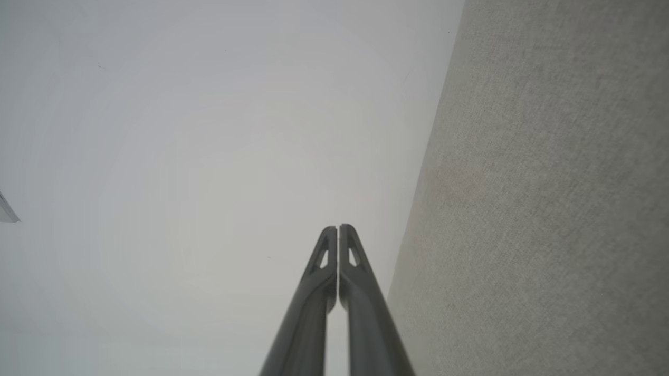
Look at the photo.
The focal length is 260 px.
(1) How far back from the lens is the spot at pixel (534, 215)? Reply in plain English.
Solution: The z-distance from the camera to the spot at pixel (534, 215) is 171 mm.
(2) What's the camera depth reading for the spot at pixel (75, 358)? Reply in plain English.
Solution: The distance between the lens and the spot at pixel (75, 358) is 776 mm.
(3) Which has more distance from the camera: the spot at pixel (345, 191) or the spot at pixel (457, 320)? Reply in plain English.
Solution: Of the spot at pixel (457, 320) and the spot at pixel (345, 191), the camera is farther from the spot at pixel (345, 191).
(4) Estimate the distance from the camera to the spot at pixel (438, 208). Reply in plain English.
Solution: The photo places the spot at pixel (438, 208) at a depth of 320 mm.
